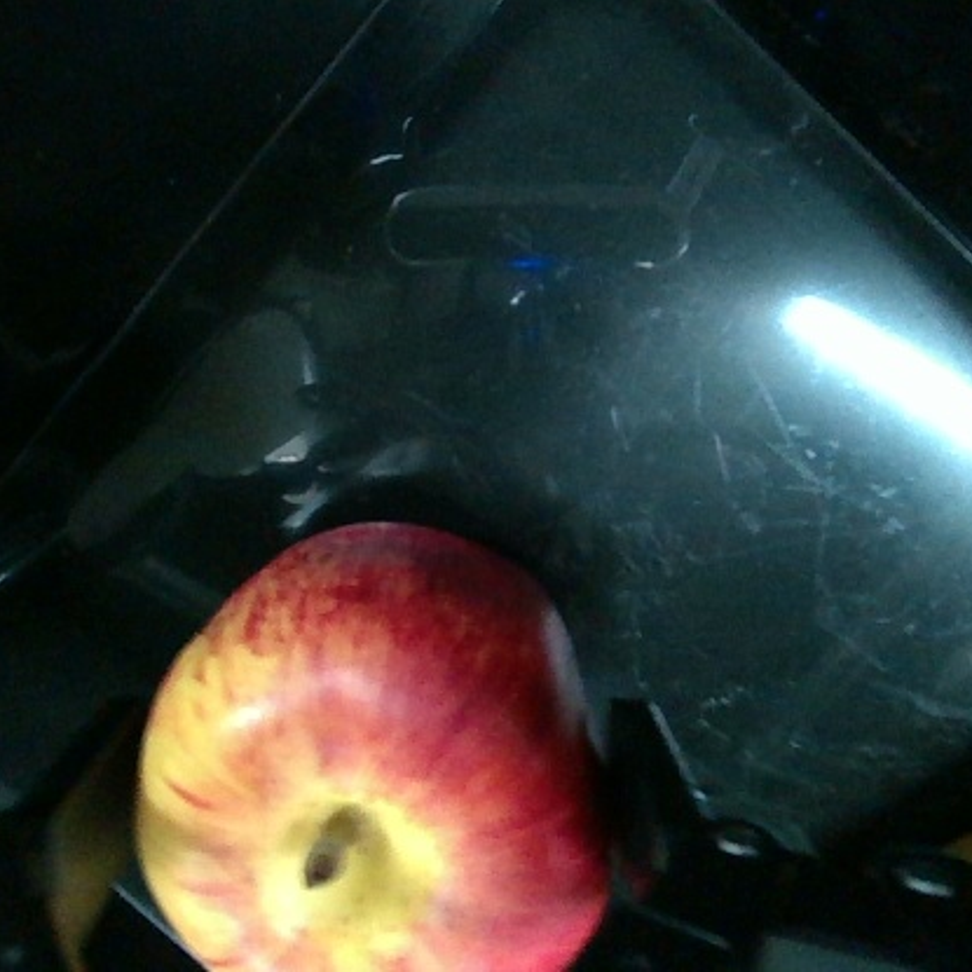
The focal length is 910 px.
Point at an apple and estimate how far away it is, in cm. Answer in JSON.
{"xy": [366, 795], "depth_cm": 11.7}
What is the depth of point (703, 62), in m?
0.155
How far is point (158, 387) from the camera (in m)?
0.179
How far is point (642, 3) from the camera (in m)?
0.154
